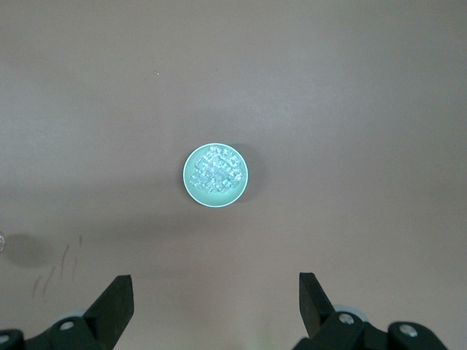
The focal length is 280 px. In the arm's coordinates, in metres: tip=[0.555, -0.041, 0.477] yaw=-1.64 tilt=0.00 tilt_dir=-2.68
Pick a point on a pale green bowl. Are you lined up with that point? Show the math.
Pale green bowl: pixel (216, 200)
Spot straight below the gripper: (227, 178)
Offset right in the image ≈ -0.025 m
Offset up in the image ≈ -0.045 m
Image right, in the arm's axes = (cos(yaw), sin(yaw)) = (cos(-1.64), sin(-1.64)) = (-0.069, -0.998)
Image up, in the arm's axes = (-sin(yaw), cos(yaw)) = (0.998, -0.069)
Move = offset right * image right + offset up * image up = -0.025 * (-0.069, -0.998) + (-0.045) * (0.998, -0.069) = (-0.043, 0.028) m
Target = tip + move = (0.555, -0.041) + (-0.043, 0.028) = (0.512, -0.013) m
Length of the move = sqrt((-0.043)^2 + 0.028^2) = 0.051 m
Lined up (within 0.02 m)? 0.051 >= 0.02, so no
